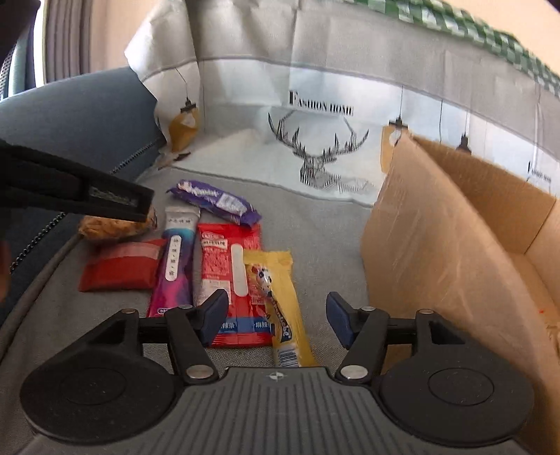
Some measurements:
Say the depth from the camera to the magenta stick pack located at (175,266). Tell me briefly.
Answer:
Somewhere near 0.210 m.
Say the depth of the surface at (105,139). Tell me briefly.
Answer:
Somewhere near 0.261 m.
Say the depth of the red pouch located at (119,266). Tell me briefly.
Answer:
Somewhere near 0.198 m.
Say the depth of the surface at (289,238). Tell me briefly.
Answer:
Somewhere near 0.273 m.
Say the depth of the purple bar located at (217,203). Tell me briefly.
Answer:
Somewhere near 0.276 m.
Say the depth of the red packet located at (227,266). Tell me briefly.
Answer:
Somewhere near 0.219 m.
